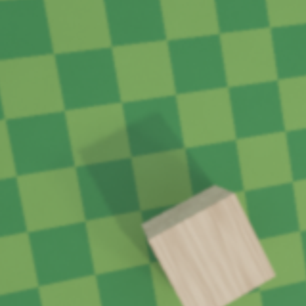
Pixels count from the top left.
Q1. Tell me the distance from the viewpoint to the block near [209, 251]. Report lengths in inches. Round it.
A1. Close to 10 inches.

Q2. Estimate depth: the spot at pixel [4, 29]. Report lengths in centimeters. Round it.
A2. Roughly 28 centimeters.

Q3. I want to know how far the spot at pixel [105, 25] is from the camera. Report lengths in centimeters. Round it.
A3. Its depth is about 29 centimeters.

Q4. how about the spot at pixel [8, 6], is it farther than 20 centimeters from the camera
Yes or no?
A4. Yes

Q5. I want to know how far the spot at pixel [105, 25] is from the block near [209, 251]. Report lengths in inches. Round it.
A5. They're about 5 inches apart.

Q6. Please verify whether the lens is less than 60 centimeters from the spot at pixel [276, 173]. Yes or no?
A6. Yes

